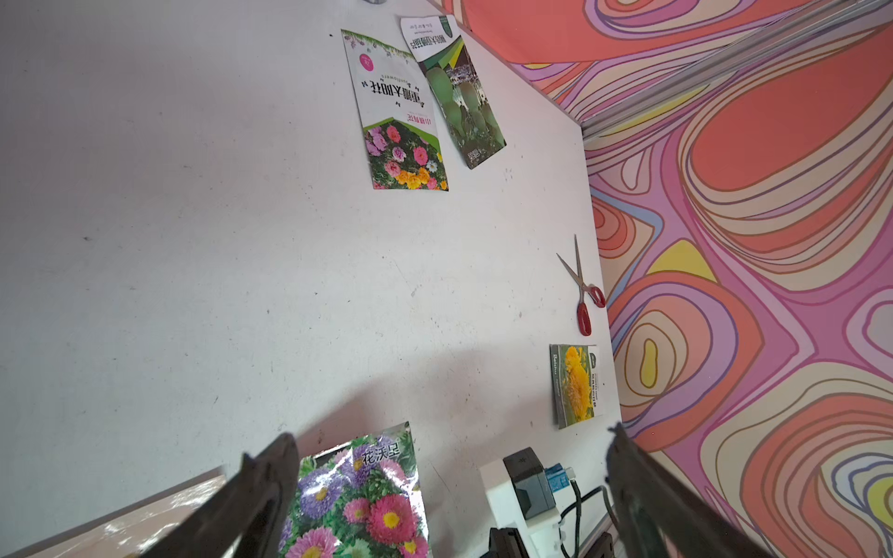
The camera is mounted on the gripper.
Input: Report the longest visible dimension of the seed packet at pixel <395, 99>. No need to be exact.
Output: 15 centimeters
Input: Please tell me the depth of the seed packet at pixel <395, 99> as seen from the camera. No need to be exact.
Output: 33 centimeters
Input: How far does the flower packet at pixel <432, 36> lie from the point of view of this shot? No need to be exact.
Output: 39 centimeters
Input: What distance separates the flower packet at pixel <432, 36> from the seed packet at pixel <395, 99>? No need to be exact.
Output: 12 centimeters
